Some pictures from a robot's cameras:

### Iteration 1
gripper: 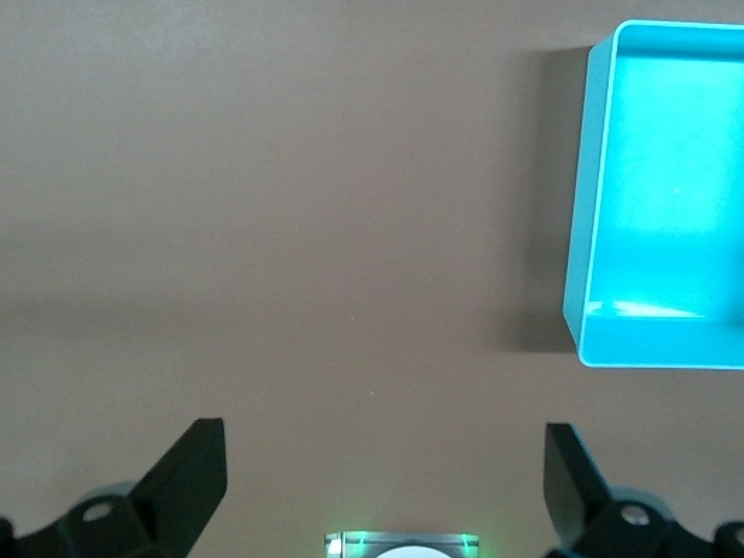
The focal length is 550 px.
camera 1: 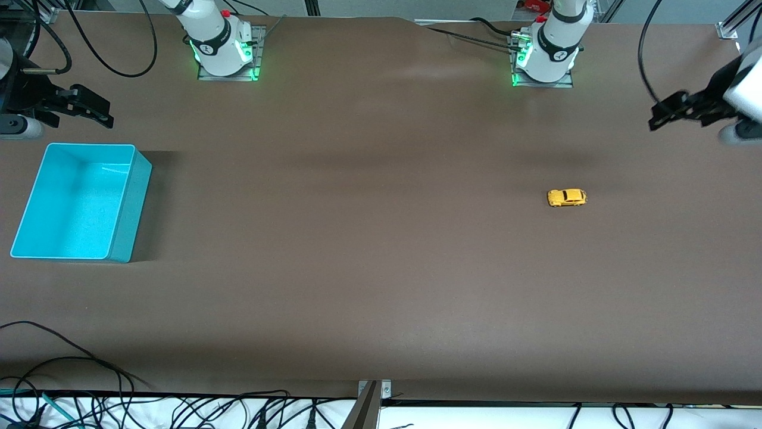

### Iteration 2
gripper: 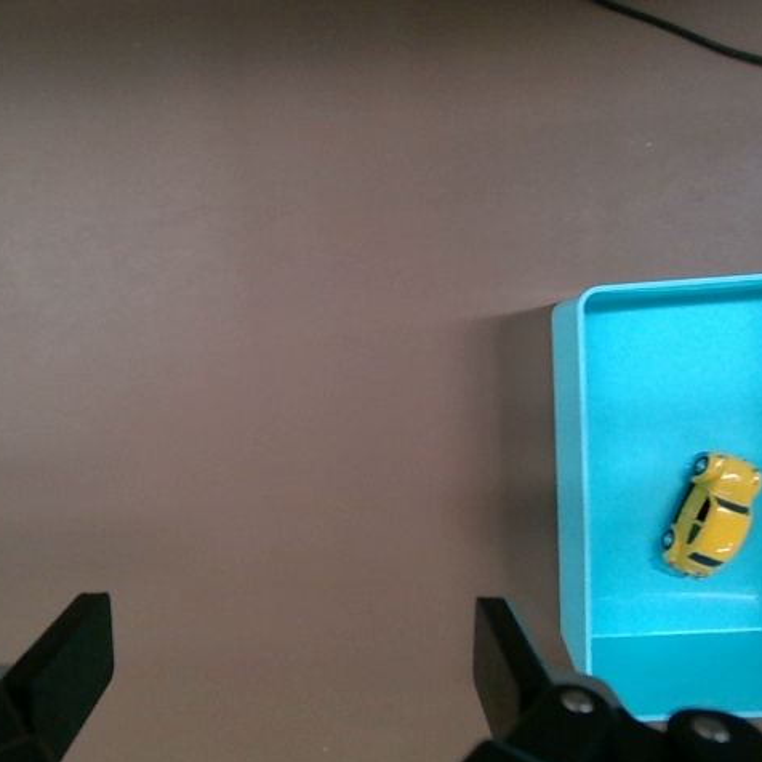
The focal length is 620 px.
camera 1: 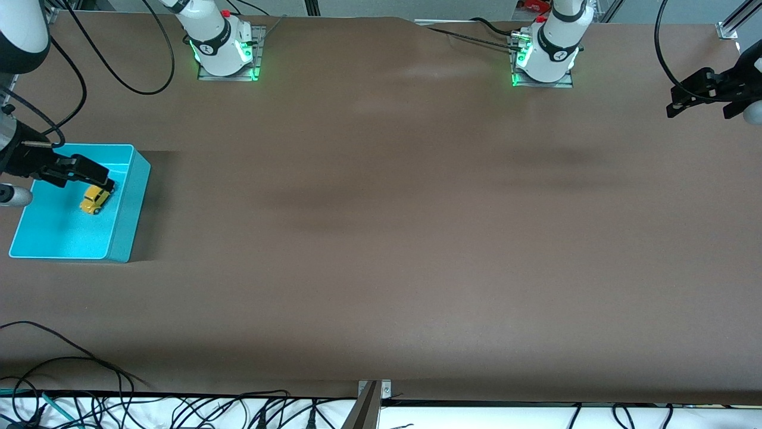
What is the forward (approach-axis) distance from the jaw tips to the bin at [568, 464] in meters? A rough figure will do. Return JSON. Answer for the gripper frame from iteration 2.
{"answer_m": 0.33}
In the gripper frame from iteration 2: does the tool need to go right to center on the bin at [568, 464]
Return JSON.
{"answer": true}
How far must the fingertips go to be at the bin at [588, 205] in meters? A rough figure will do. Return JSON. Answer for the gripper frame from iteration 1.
{"answer_m": 0.44}
